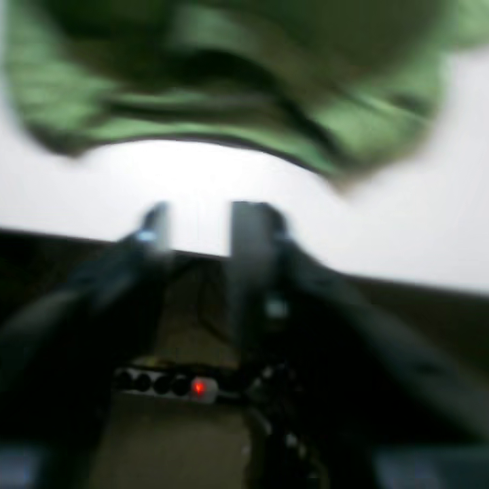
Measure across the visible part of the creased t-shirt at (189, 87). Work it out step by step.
True span ≈ 23.5 cm
Edges: (9, 87), (441, 87)
Span in pixels = 441 - 9 = 432 px
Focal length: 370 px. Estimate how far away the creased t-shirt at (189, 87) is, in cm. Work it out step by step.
Depth = focal length × true span / span in pixels = 370 × 23.5 / 432 = 20.1 cm
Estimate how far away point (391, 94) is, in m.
0.192
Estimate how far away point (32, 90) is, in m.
0.204
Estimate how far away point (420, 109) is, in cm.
19.4
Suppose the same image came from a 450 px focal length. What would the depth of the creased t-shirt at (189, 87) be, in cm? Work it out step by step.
Depth = focal length × true span / span in pixels = 450 × 23.5 / 432 = 24.5 cm
